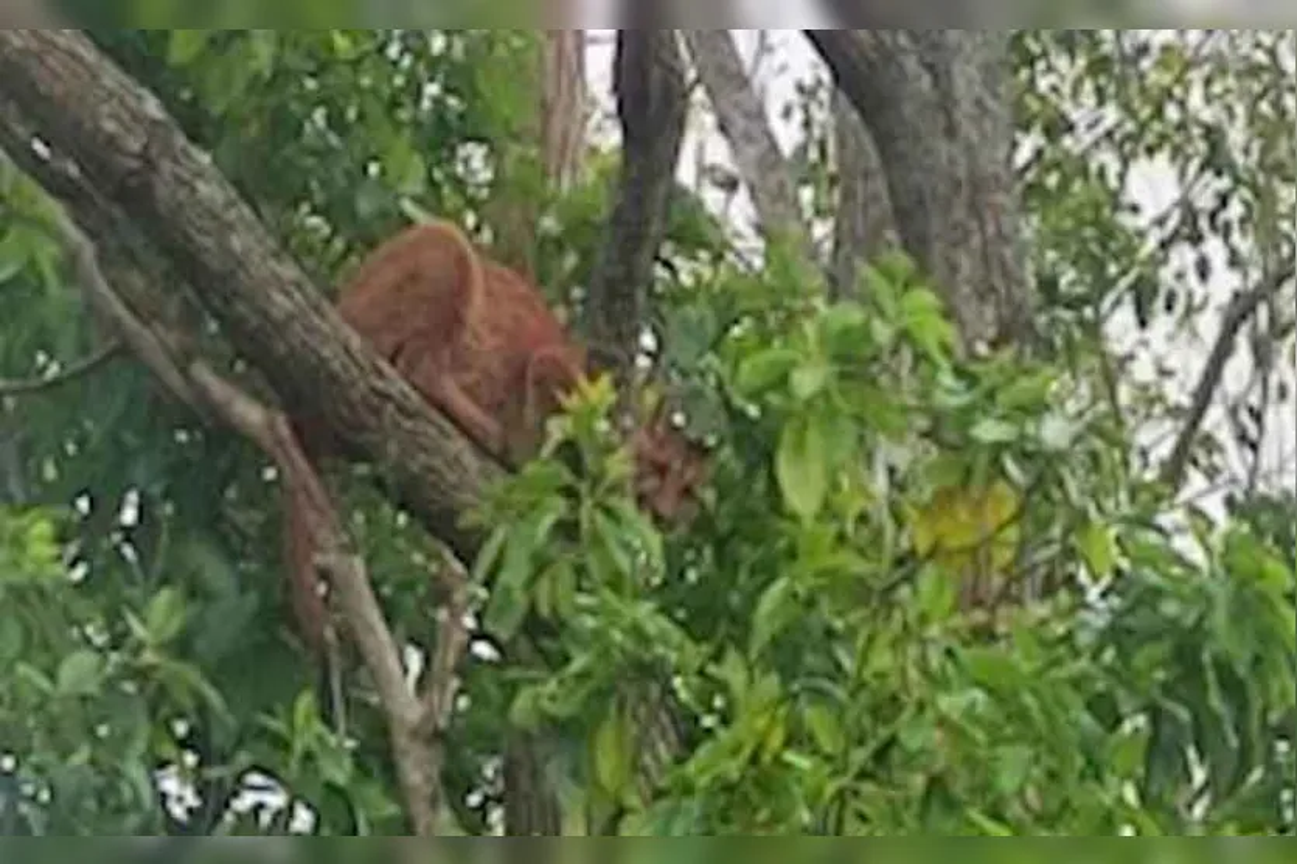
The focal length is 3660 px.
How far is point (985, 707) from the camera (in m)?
3.898
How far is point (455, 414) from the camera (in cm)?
461.3
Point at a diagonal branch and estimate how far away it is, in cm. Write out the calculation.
Position in the image: (328, 532)
Edges: (67, 219), (435, 830)
Span in pixels = √((435 − 67)² + (830 − 219)²) = 713 px
Physical span ≈ 85.5 cm
Distance from the camera = focal length × physical span ÷ span in pixels = 3660 × 85.5 ÷ 713 = 438.9 cm
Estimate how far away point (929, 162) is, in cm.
514.5
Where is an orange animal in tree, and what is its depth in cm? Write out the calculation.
Position in the image: (483, 364)
Edges: (350, 280), (691, 494)
Span in pixels = √((691 − 350)² + (494 − 280)²) = 403 px
Physical span ≈ 52.6 cm
Distance from the camera = focal length × physical span ÷ span in pixels = 3660 × 52.6 ÷ 403 = 477.7 cm
